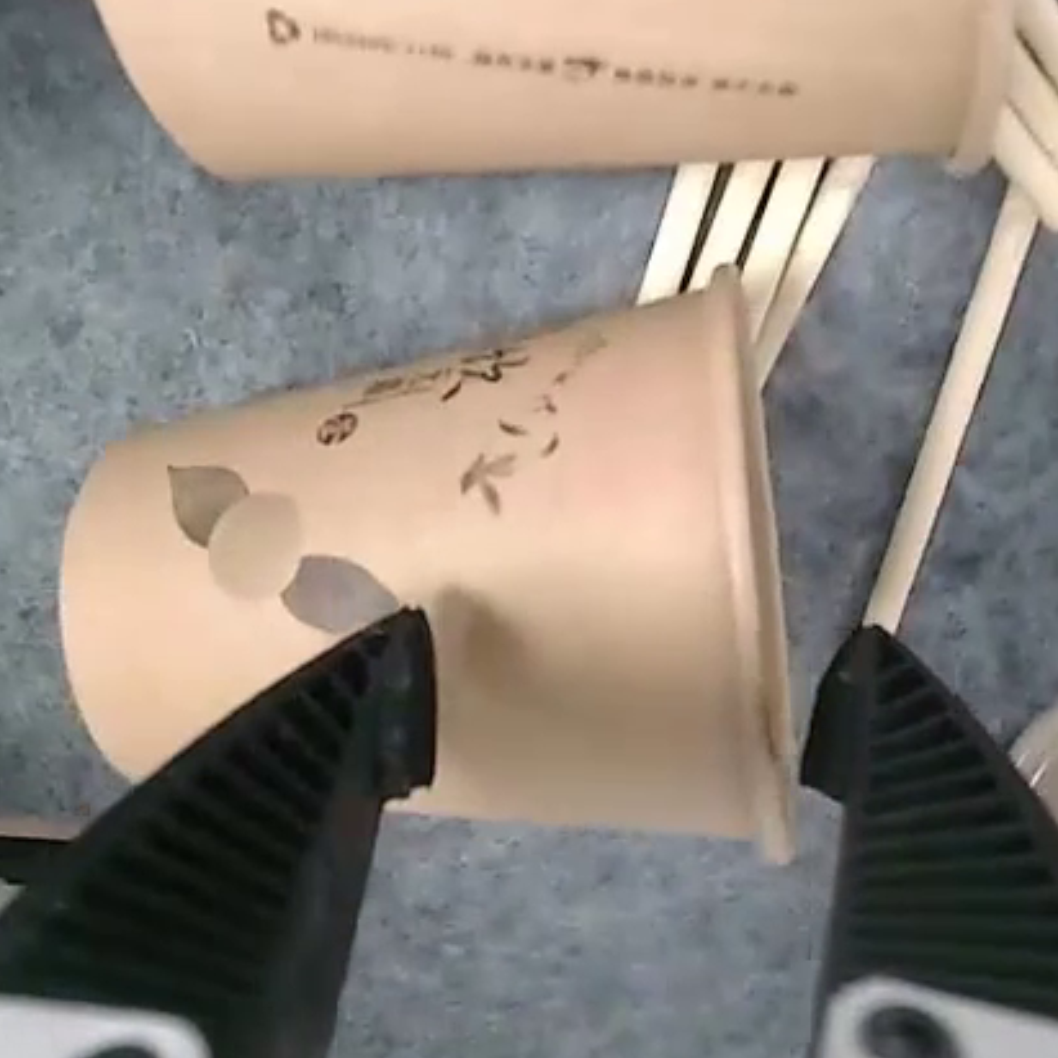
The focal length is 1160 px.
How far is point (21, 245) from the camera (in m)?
0.17
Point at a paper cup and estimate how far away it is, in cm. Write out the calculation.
Position in the image: (323, 9)
Endpoints: (101, 12), (1010, 12)
Size in the image = 1010 − 101 = 909 px
True size ≈ 9.1 cm
Distance from the camera = focal length × true size ÷ size in the image = 1160 × 9.1 ÷ 909 = 11.6 cm
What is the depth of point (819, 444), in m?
0.19
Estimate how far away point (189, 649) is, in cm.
16.4
